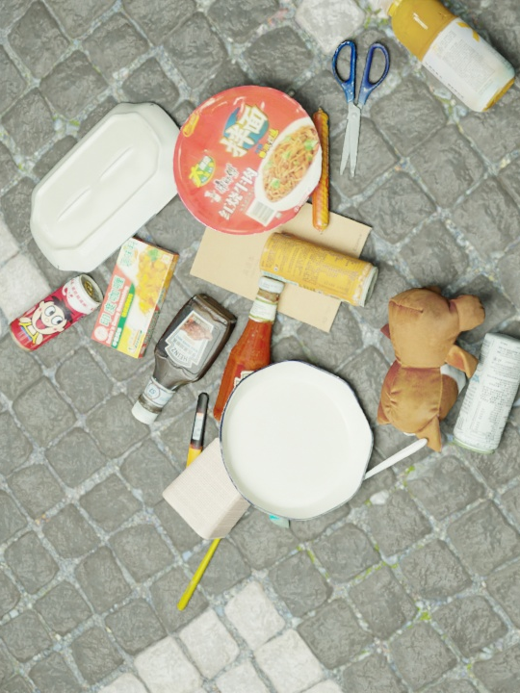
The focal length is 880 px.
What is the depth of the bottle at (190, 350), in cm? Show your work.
Edges: (220, 304), (136, 419)
Actual size: about 19.7 cm
Size in the image = sqrt((220 - 136)^2 + (419 - 304)^2) = 142 px
Depth = focal length * actual size / size in the image = 880 * 19.7 / 142 = 122.1 cm
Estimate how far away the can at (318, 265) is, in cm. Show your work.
Edges: (263, 249), (373, 286)
Actual size: about 14.9 cm
Size in the image = sqrt((373 - 263)^2 + (286 - 249)^2) = 116 px
Depth = focal length * actual size / size in the image = 880 * 14.9 / 116 = 113.0 cm
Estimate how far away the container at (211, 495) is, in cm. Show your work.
Edges: (219, 440), (164, 499)
Actual size: about 10.9 cm
Size in the image = sqrt((219 - 164)^2 + (499 - 440)^2) = 81 px
Depth = focal length * actual size / size in the image = 880 * 10.9 / 81 = 118.4 cm
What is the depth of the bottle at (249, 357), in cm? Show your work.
Edges: (276, 279), (219, 421)
Actual size: about 20.5 cm
Size in the image = sqrt((276 - 219)^2 + (421 - 279)^2) = 153 px
Depth = focal length * actual size / size in the image = 880 * 20.5 / 153 = 117.9 cm
